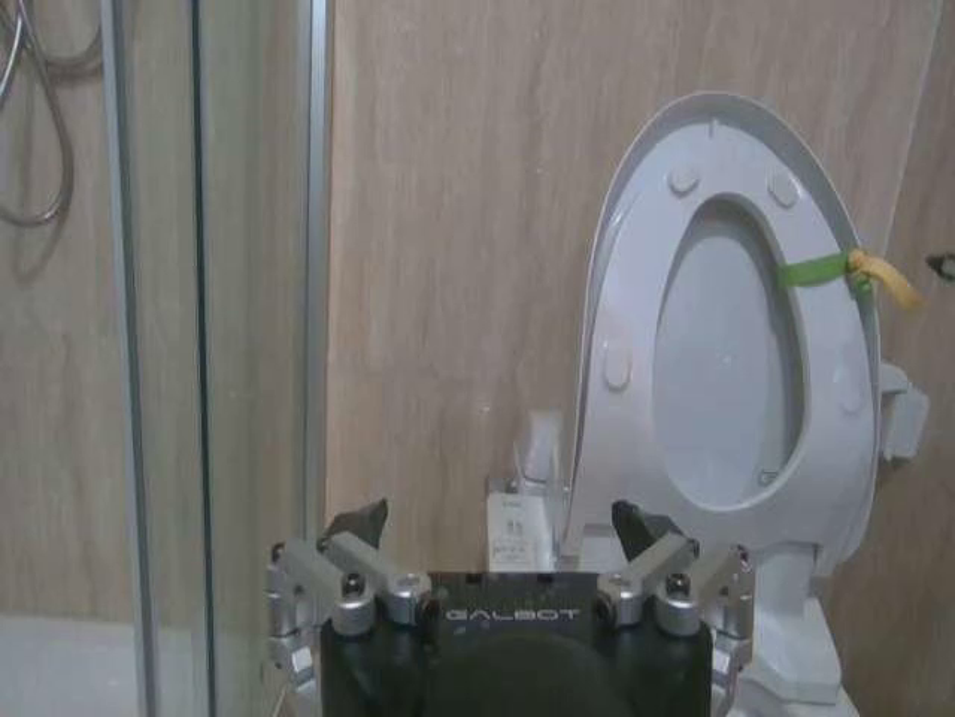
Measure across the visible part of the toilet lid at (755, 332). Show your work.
Physical span ≈ 36.8 cm
Endpoints: (586, 318), (876, 343)
Apparent span = √((876 − 586)² + (343 − 318)²) = 291 px
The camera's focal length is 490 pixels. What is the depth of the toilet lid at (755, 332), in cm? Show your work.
Distance from the camera = focal length × physical span ÷ apparent span = 490 × 36.8 ÷ 291 = 62.0 cm
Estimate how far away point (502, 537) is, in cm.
66.7
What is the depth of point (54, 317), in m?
0.87
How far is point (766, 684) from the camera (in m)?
0.61
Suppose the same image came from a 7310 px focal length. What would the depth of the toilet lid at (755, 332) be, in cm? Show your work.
Distance from the camera = focal length × physical span ÷ apparent span = 7310 × 36.8 ÷ 291 = 924.4 cm
